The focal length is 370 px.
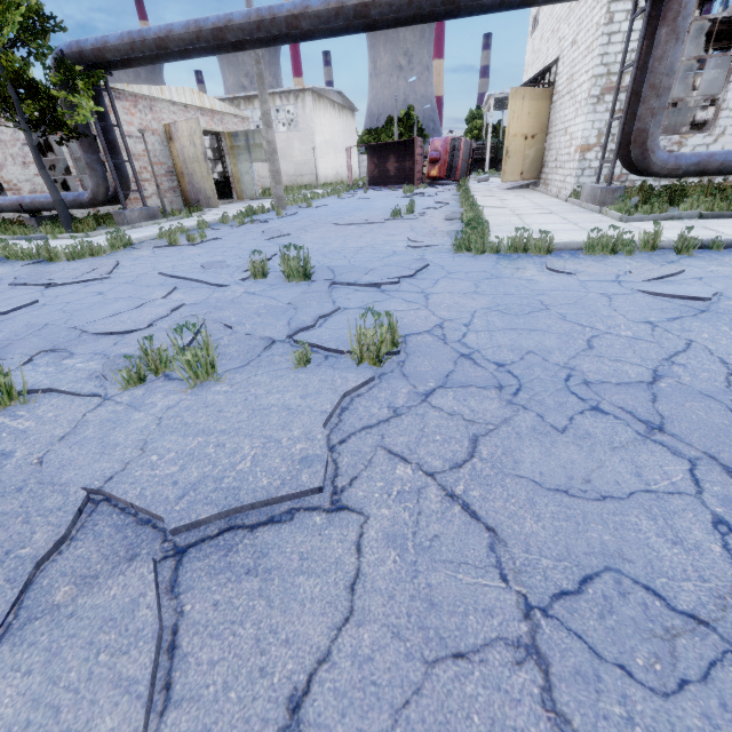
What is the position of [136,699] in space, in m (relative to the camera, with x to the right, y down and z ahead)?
(-0.68, 0.99, 1.08)

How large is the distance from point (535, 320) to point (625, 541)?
2431 mm

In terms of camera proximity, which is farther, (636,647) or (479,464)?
(479,464)

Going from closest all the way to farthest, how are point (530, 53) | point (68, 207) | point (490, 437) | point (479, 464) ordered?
point (479, 464) < point (490, 437) < point (68, 207) < point (530, 53)

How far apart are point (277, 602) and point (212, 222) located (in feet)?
45.4

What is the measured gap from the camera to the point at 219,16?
9.91 m

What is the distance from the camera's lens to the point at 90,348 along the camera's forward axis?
141 inches

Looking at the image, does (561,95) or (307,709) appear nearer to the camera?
(307,709)

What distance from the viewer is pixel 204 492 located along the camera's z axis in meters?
1.71

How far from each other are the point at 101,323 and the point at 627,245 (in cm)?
720

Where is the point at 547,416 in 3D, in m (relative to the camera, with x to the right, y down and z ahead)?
(1.10, 0.31, 2.21)

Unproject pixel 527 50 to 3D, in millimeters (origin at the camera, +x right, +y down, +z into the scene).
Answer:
(11131, -21671, 25172)

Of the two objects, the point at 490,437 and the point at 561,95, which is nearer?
the point at 490,437

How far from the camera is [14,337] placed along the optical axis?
3.73 meters

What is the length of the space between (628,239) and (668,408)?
15.3ft

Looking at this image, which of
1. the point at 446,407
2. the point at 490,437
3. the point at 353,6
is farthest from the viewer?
the point at 353,6

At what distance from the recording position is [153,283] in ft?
19.0

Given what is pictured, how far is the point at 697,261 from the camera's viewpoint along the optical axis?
5.05m

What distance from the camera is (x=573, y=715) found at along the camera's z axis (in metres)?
1.02

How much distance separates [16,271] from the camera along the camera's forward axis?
289 inches

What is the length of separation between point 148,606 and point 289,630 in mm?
507

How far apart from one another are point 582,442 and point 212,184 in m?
20.6

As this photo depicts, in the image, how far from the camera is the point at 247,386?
2721 millimetres
